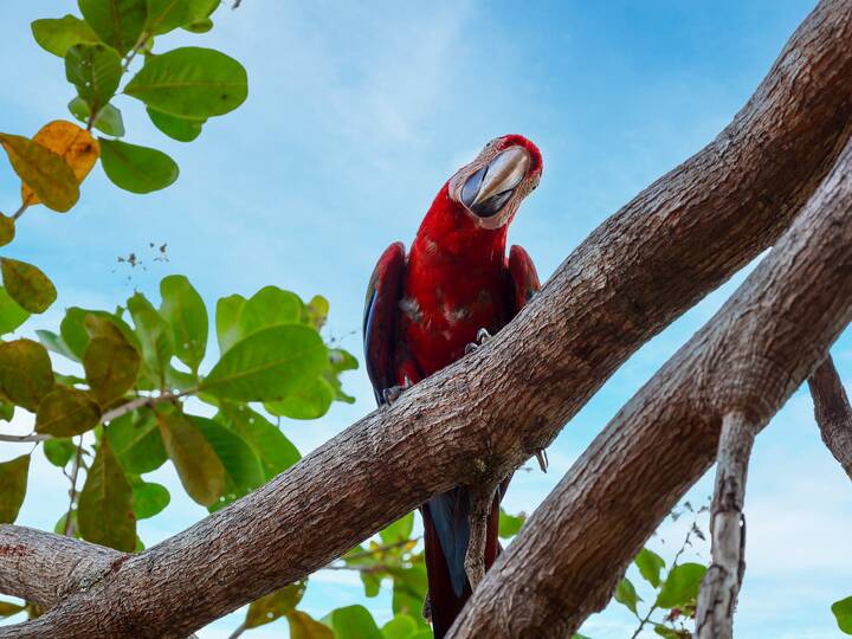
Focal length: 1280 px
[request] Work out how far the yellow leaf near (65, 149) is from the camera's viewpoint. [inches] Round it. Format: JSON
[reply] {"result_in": 58}
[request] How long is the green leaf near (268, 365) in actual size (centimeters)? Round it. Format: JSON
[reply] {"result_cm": 16}
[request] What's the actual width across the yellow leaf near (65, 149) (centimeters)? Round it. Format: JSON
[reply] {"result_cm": 7}
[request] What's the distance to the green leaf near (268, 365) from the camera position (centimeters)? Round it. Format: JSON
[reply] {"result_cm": 161}
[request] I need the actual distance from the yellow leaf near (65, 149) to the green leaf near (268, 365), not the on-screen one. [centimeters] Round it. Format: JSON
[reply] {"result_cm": 36}
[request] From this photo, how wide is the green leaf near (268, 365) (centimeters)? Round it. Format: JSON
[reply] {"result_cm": 9}
